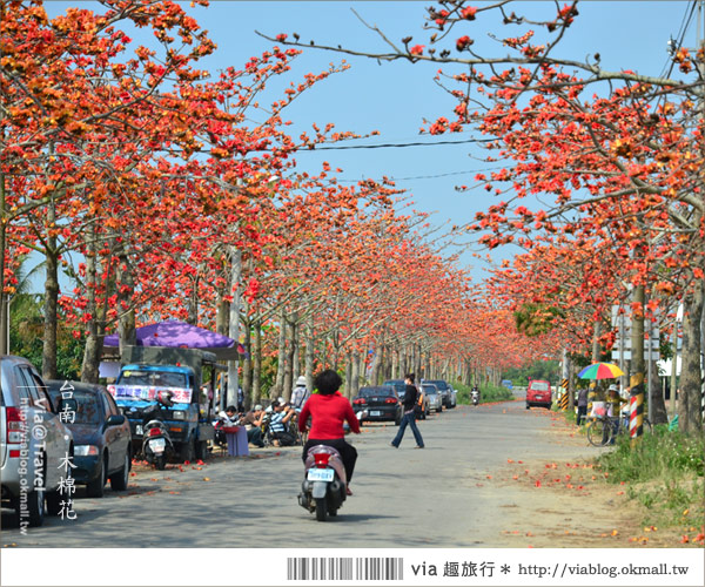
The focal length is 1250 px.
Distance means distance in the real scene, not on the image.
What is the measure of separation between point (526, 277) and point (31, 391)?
116ft

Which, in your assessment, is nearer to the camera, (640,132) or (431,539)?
(431,539)

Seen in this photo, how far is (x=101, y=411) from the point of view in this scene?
17859 millimetres

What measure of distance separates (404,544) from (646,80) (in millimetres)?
4957

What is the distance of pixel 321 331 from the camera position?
2505 inches

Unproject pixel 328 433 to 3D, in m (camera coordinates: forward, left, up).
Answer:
(14.33, 0.28, -1.60)

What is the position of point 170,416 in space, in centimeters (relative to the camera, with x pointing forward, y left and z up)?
(2441, 353, -239)

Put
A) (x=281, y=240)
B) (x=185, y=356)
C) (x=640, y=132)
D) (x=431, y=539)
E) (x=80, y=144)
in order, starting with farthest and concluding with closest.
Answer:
1. (x=281, y=240)
2. (x=185, y=356)
3. (x=80, y=144)
4. (x=640, y=132)
5. (x=431, y=539)

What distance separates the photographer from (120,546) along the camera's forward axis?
11.3 meters

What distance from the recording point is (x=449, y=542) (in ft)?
40.1

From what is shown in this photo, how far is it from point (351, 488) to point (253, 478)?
112 inches

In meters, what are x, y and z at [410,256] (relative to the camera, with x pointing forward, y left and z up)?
(62.59, -2.90, 1.85)

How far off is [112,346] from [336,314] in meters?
24.9

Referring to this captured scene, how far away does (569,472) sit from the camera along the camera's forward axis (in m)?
22.8

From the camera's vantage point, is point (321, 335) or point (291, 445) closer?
point (291, 445)

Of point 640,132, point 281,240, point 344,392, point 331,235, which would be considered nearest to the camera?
point 640,132

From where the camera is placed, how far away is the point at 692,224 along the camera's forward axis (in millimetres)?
22453

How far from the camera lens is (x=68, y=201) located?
24.6 m

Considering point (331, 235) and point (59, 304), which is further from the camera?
point (331, 235)

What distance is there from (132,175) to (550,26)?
937cm

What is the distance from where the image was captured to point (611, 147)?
43.5 ft

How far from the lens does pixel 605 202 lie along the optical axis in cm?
2356

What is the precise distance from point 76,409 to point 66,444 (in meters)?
2.92
